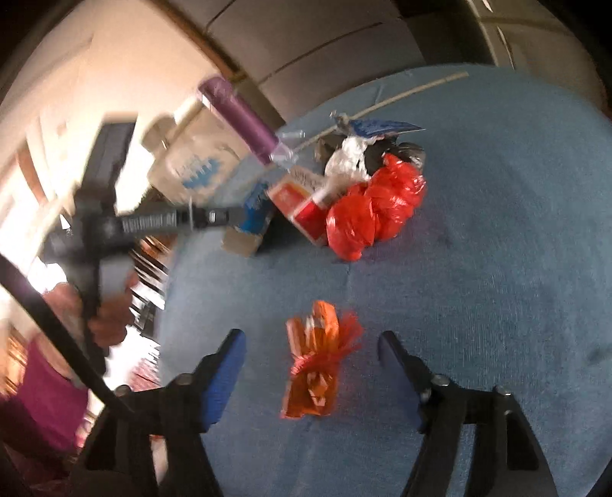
> Not the pixel distance, the real one: how far is the spot at column 462, row 310 from the spot at column 469, row 226?
2.7 in
> Let me check the distance from the spot at column 153, row 288 to the spot at column 225, row 306.
97.3 in
> In this picture, how far from the camera is the spot at column 300, row 102?
27.0 in
